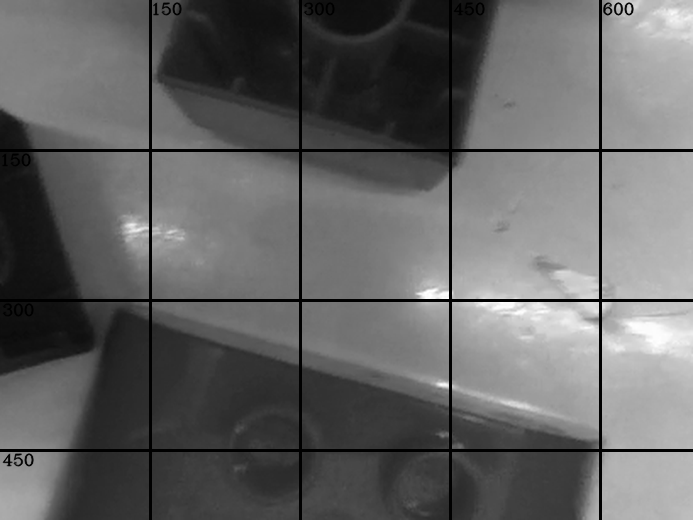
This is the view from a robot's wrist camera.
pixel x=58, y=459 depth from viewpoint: 0.087 meters
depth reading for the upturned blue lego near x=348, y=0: 0.076 meters
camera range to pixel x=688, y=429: 0.089 meters
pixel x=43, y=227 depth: 0.085 meters
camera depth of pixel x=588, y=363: 0.089 meters
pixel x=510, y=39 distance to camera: 0.091 meters
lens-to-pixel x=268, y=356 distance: 0.071 meters
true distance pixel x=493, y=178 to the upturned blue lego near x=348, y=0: 0.031 meters
